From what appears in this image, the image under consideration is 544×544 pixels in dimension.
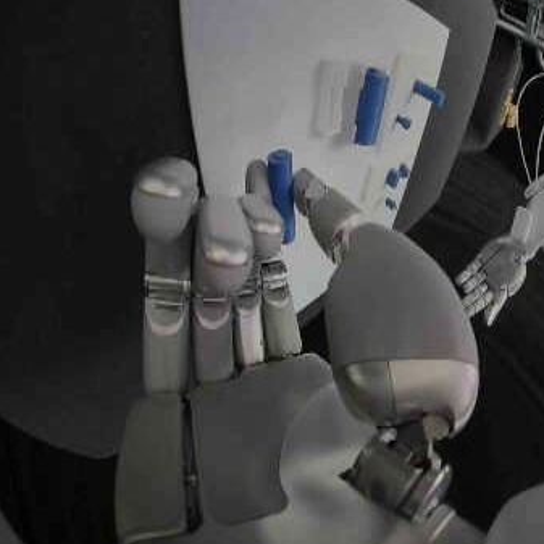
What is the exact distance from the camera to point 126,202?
135mm

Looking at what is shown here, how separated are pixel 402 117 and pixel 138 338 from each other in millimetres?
381

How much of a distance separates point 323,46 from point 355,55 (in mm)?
41

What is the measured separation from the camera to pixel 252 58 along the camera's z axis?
11.4 cm

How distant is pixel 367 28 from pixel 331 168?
0.407 feet

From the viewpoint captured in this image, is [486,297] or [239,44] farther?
[486,297]

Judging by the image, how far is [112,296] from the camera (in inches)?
6.55

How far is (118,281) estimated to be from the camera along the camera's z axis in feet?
0.535

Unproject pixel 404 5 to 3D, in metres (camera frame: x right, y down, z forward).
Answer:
(0.132, -0.219, 0.124)

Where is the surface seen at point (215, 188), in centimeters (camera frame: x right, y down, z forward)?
(-4.5, -5.1, 16.1)

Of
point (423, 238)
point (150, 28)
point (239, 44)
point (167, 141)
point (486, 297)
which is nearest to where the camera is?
point (150, 28)

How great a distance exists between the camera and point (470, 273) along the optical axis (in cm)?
30.4

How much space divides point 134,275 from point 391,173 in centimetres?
34.2

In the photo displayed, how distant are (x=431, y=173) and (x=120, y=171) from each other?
25.83 inches

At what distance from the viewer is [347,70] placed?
0.150 metres

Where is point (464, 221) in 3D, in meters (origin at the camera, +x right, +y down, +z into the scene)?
(1.393, -0.246, 1.165)

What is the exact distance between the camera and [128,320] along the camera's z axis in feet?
0.626

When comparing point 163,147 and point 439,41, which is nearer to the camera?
point 163,147

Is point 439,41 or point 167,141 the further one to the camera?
point 439,41

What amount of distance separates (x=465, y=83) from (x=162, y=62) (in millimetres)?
619

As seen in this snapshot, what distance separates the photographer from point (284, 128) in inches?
6.35

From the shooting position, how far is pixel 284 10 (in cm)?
10.1

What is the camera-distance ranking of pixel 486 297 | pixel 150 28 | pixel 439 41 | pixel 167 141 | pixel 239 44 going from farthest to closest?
pixel 486 297, pixel 439 41, pixel 167 141, pixel 239 44, pixel 150 28
